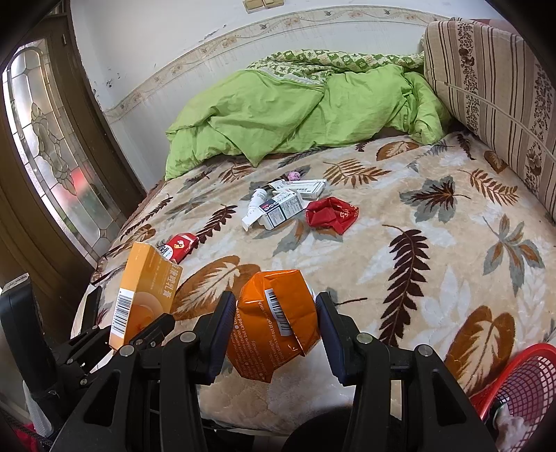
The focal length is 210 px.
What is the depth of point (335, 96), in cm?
55.4
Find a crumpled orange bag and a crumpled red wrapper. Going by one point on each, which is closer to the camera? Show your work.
Crumpled orange bag: at (275, 320), depth ≈ 11.1 cm
Crumpled red wrapper: at (332, 216), depth ≈ 32.7 cm
Depths: 11.1 < 32.7
Answer: crumpled orange bag
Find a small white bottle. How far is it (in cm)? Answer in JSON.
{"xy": [257, 200], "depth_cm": 42.5}
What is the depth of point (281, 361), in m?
0.12
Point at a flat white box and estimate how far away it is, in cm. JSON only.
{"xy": [306, 186], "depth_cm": 41.7}
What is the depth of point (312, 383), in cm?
17.8
